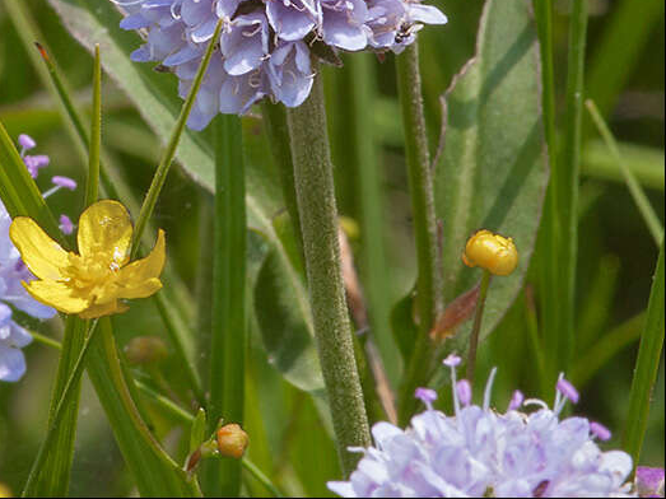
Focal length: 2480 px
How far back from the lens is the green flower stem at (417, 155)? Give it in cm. 22.0 cm
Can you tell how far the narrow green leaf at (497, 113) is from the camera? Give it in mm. 240 mm
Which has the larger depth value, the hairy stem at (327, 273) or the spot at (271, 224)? the spot at (271, 224)
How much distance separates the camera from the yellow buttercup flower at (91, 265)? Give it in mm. 183 mm
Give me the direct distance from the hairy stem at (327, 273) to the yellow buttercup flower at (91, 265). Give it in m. 0.021 m
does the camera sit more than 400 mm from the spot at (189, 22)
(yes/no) no
